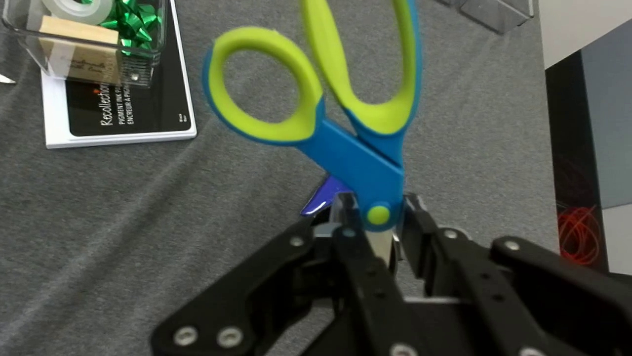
Operator: Estimate how far the bow seen at (132, 24) lies from the block seen at (79, 60) in the physical scene.
Robot: Roughly 55 mm.
Operator: Can you tell how far the scissors seen at (366, 166) is from the camera?
Robot: Approximately 146 mm.
Operator: What is the depth value of the spot at pixel (392, 160)?
Robot: Its depth is about 147 mm.
Operator: How far is the bow seen at (132, 24) from me, looking through this camera?
Robot: It's about 317 mm away.
Operator: nearer the camera? the block seen at (79, 60) or the spot at pixel (259, 83)
Robot: That's the block seen at (79, 60).
Operator: distance from camera to the spot at pixel (492, 233)?
Robot: Somewhere near 485 mm.
Operator: What's the depth of the spot at pixel (149, 275) in this frame?
Robot: Depth: 309 mm.
